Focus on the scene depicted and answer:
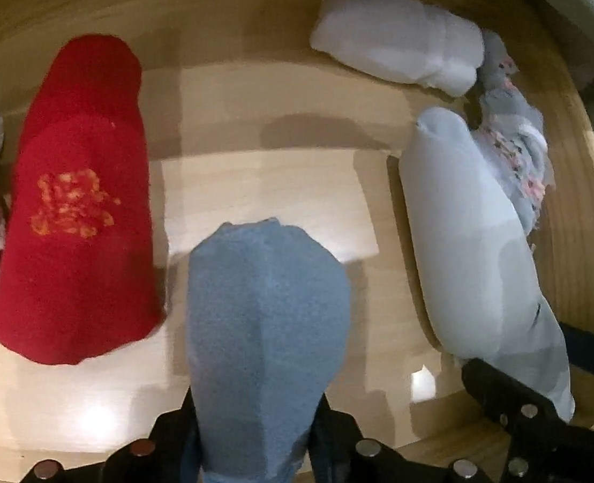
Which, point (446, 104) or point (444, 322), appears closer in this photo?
point (444, 322)

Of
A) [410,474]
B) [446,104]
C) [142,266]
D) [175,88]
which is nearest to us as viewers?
[410,474]

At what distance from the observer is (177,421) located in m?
0.081

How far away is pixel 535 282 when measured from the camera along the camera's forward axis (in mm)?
110

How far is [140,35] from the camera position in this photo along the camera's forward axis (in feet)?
0.459

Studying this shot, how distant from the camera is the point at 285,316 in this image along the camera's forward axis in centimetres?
8.0

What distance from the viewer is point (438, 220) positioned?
0.117 metres

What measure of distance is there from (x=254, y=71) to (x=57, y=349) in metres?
0.149

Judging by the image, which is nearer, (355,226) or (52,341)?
(52,341)

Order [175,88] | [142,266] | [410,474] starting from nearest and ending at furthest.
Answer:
1. [410,474]
2. [142,266]
3. [175,88]

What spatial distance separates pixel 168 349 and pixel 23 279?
66 mm

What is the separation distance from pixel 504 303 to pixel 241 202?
11.3 centimetres

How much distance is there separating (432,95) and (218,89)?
0.396 feet

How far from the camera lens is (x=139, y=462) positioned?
60 mm

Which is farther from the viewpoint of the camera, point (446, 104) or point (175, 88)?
point (446, 104)

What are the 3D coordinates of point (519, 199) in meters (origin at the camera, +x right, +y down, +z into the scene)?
(0.100, -0.023, 0.123)

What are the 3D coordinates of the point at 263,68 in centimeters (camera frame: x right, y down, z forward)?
(-1.4, -8.8, 15.0)

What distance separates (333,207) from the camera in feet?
0.479

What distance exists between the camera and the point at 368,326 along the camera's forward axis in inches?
5.61

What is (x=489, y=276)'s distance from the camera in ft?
0.349

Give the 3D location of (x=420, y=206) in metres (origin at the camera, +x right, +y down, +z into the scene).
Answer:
(0.049, -0.015, 0.124)

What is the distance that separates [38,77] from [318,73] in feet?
0.500

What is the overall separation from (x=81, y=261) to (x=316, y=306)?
72mm
